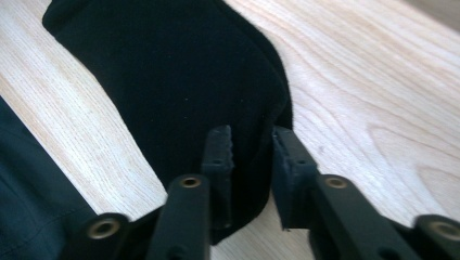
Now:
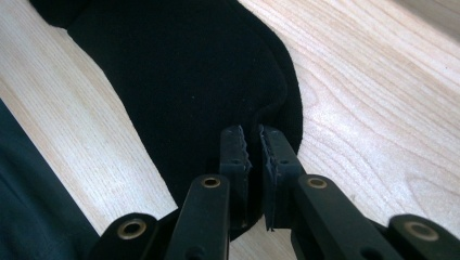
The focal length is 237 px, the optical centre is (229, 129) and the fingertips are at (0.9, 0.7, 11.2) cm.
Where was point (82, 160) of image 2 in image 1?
[78, 145]
